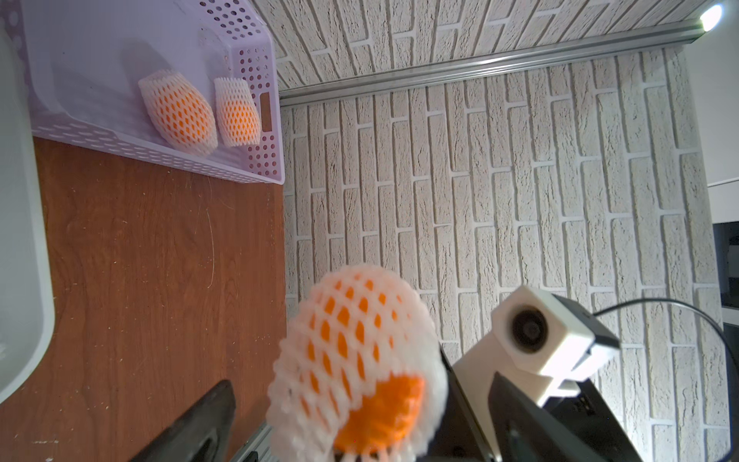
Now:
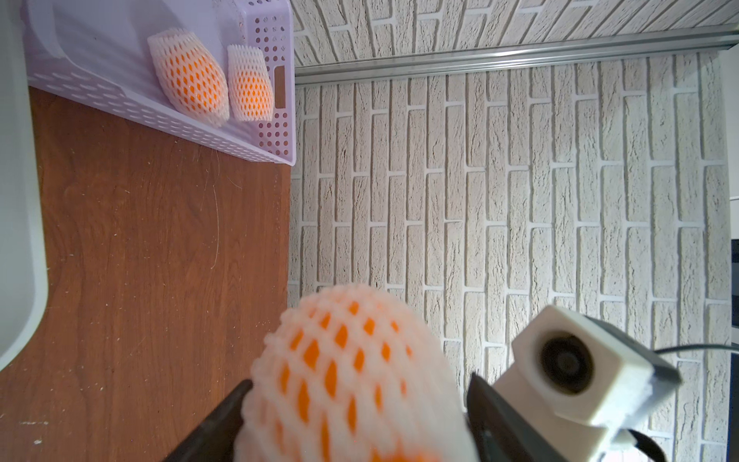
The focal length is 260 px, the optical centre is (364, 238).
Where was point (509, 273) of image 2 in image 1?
[499, 272]
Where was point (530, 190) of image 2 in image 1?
[514, 190]
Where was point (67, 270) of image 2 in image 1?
[72, 298]
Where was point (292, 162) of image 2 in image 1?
[281, 181]
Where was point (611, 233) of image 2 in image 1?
[596, 226]
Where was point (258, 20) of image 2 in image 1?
[242, 52]
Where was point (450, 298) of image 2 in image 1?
[445, 300]
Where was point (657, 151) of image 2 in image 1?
[632, 144]
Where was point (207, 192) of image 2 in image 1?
[200, 216]
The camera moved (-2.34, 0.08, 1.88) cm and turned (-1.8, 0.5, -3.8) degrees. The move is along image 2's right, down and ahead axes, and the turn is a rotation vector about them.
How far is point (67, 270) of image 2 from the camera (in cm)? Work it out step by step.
In image 1: (72, 298)
Lens distortion: small
With the camera's turn undone = (72, 298) rotated by (1.8, -0.5, 3.8) degrees = (65, 270)
Shift in x = 65 - 67 = -2 px, too small to triangulate
Depth by eye ≈ 21.6 cm
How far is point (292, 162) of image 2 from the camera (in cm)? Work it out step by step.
In image 1: (281, 181)
Lens distortion: small
With the camera's turn undone = (281, 181) rotated by (1.8, -0.5, 3.8) degrees = (282, 167)
Shift in x = 282 - 292 = -10 px
Pixels from centre = 282 - 364 = -82 px
Depth = (focal length × move right - pixels from centre × move ahead) / shift = (260 × (-2.34) - (-82) × 1.88) / (-10) = (-608.4 - (-154.16)) / (-10) = -454.24 / (-10) = 45.4 cm
